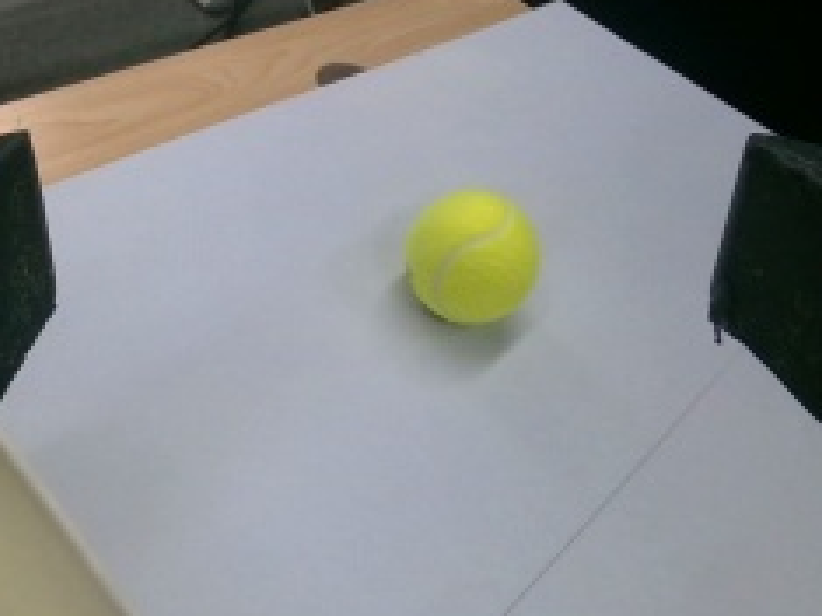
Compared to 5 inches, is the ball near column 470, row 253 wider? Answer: nope
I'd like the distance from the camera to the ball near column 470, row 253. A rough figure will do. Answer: About 35 centimeters.
